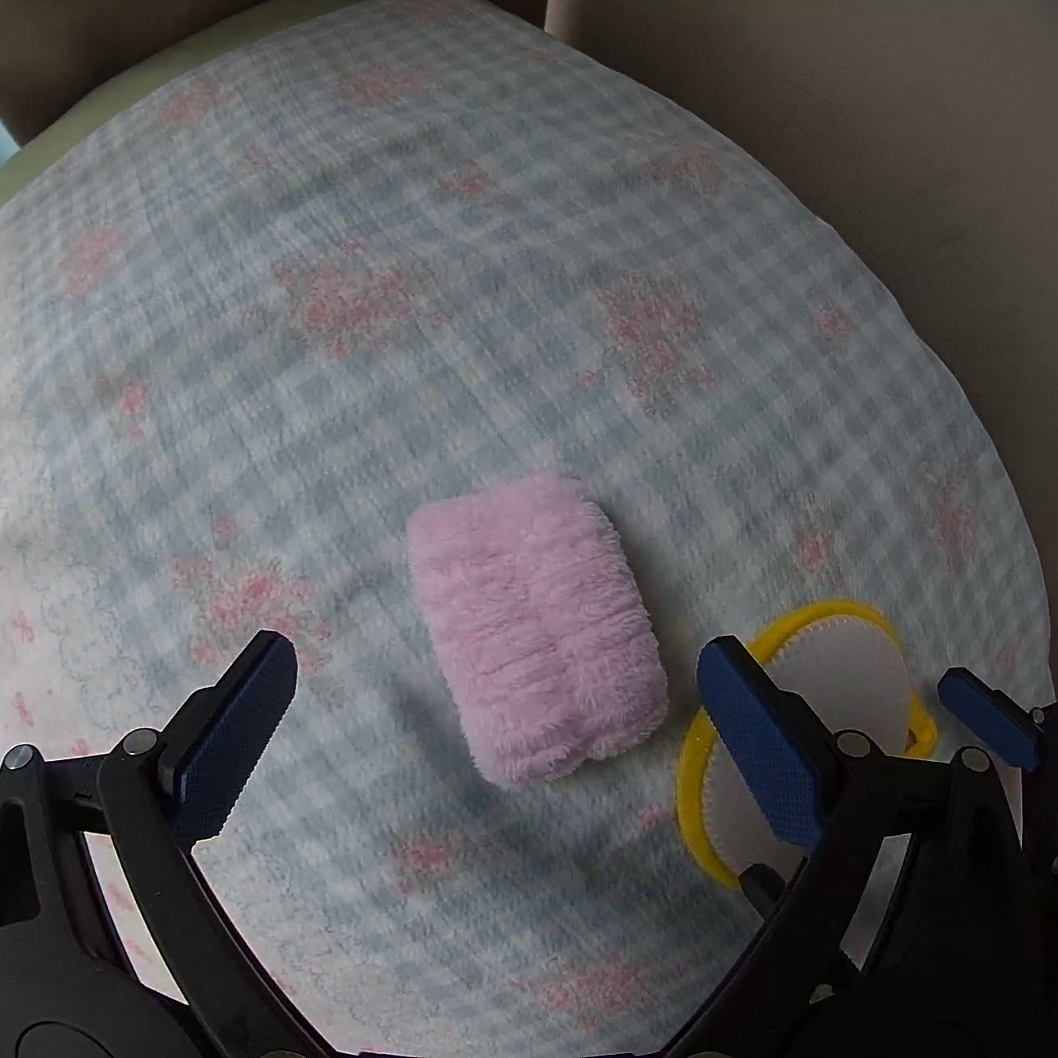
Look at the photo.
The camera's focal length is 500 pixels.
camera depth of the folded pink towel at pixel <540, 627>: 0.106 m.
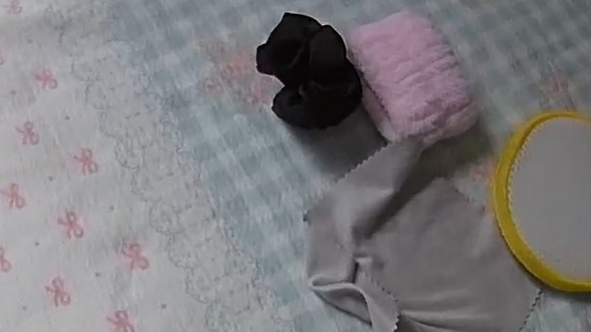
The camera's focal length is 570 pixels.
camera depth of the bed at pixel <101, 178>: 0.305 m.
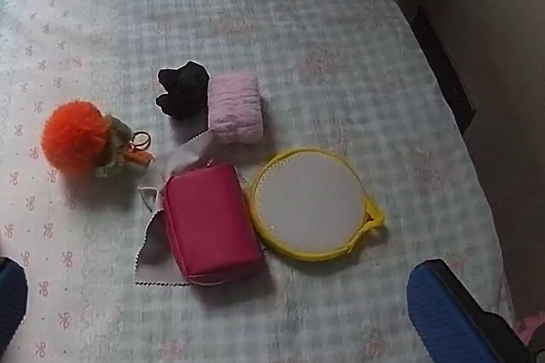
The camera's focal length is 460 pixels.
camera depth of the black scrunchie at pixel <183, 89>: 0.451 m.
